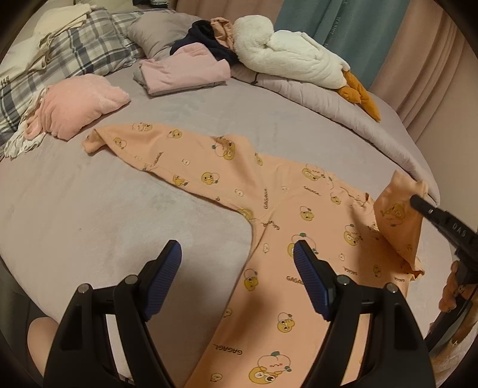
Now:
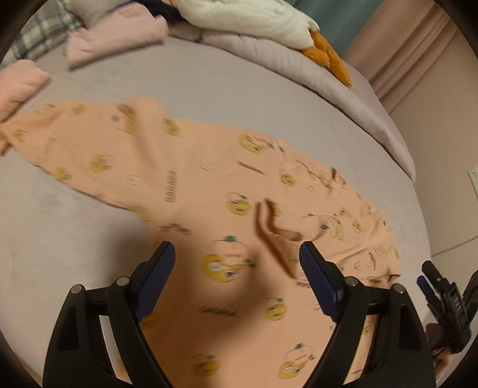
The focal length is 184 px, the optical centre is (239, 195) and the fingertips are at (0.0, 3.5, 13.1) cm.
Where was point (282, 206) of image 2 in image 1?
[333, 217]
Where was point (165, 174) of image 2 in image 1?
[262, 191]
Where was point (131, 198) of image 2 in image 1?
[242, 203]
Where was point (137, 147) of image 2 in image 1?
[238, 170]
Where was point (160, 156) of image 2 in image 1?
[256, 178]
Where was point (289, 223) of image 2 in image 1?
[338, 229]
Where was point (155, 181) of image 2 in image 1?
[254, 194]
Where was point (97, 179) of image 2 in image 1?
[211, 188]
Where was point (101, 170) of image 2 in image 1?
[212, 183]
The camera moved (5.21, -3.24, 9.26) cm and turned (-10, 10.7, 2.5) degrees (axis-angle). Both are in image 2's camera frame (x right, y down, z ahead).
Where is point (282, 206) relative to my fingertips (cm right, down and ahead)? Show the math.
Match in image 1: (333, 217)
Lens distortion: too large to triangulate
Depth ~ 19.9 cm
Right of the camera = (x - centre x) * depth / focal length = (282 - 239) * 19.9 / 184 = 4.7 cm
Down from the camera = (y - centre y) * depth / focal length = (206 - 195) * 19.9 / 184 = 1.2 cm
Offset = (right, down, depth) - fingertips = (4.7, 1.2, 19.9) - (0.0, 3.5, 13.1) = (4.7, -2.3, 6.8) cm
Between the fingers? no
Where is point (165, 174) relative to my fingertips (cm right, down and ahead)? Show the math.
Match in image 1: (262, 191)
Lens distortion: too large to triangulate
Depth ~ 16.7 cm
Right of the camera ~ -7.3 cm
Down from the camera ~ -2.0 cm
Offset = (right, down, depth) - fingertips = (-7.3, -2.0, 16.7) - (0.0, 3.5, 13.1) = (-7.3, -5.5, 3.6) cm
Between the fingers? no
